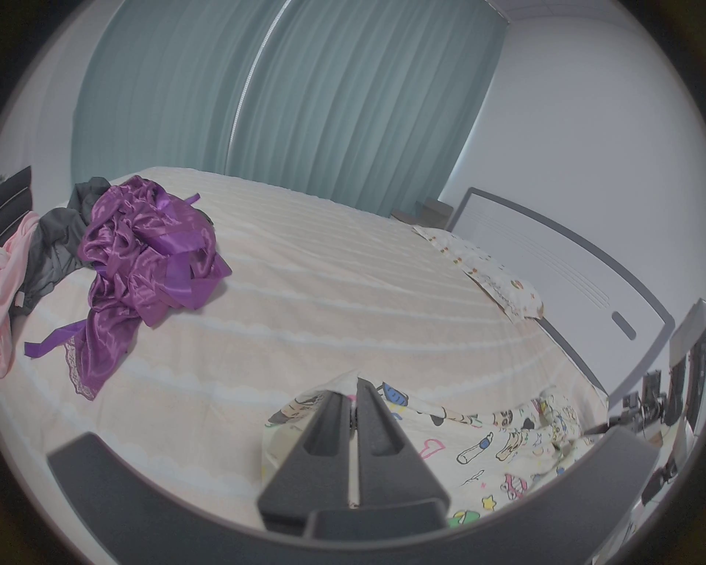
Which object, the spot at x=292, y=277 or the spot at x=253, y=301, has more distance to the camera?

the spot at x=292, y=277

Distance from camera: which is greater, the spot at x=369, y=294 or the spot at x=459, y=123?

the spot at x=459, y=123

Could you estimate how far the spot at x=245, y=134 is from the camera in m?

0.895 m

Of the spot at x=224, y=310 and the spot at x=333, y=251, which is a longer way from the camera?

the spot at x=333, y=251

